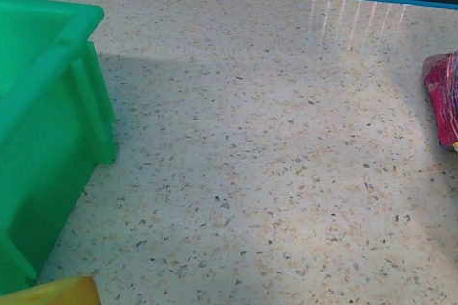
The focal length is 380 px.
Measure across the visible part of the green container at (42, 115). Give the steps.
Physical size ≈ 12.4 cm
Opposite edges: (43, 1), (43, 262)
Size in the image = 262 - 1 = 261 px
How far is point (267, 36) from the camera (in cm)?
33.1
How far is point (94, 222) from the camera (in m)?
0.190
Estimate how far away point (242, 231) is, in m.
0.194
